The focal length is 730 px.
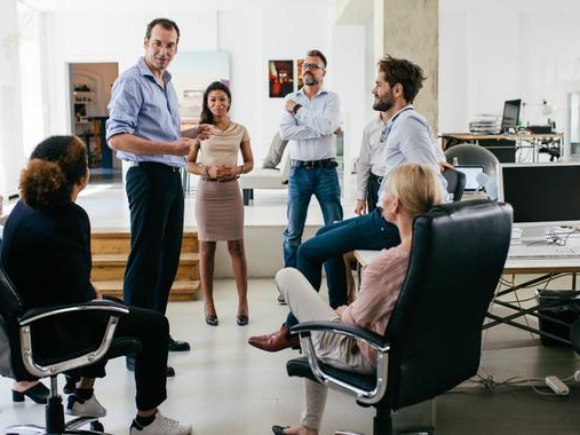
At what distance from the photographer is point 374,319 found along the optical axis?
225 cm

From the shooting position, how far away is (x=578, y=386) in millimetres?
3492

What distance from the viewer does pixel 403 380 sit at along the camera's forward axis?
6.87ft

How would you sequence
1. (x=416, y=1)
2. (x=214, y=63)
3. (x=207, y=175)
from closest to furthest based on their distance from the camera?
(x=207, y=175), (x=416, y=1), (x=214, y=63)

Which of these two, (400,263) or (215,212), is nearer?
(400,263)

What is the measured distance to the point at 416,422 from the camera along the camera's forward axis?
288 cm

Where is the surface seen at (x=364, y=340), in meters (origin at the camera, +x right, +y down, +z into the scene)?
(0.21, 0.36, 2.09)

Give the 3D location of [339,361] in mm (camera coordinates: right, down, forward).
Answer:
(157, 457, 2307)

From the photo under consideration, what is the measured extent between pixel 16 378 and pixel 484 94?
12.2 m

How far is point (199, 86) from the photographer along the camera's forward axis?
41.2 ft

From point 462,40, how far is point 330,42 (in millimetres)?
2557

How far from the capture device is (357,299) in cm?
227

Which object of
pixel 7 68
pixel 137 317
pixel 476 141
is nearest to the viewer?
pixel 137 317

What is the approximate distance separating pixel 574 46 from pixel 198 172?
11.0 meters

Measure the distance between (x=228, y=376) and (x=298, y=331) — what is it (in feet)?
5.02

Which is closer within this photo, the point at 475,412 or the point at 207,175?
the point at 475,412

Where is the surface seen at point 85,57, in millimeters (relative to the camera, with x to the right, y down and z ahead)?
(-3562, -2777, 12669)

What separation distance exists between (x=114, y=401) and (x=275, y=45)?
10.1 meters

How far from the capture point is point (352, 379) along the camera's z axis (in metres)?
2.24

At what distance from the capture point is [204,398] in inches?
132

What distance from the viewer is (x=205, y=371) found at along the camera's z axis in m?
3.75

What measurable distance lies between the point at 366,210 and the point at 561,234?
67.7 inches

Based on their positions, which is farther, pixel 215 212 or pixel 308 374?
pixel 215 212
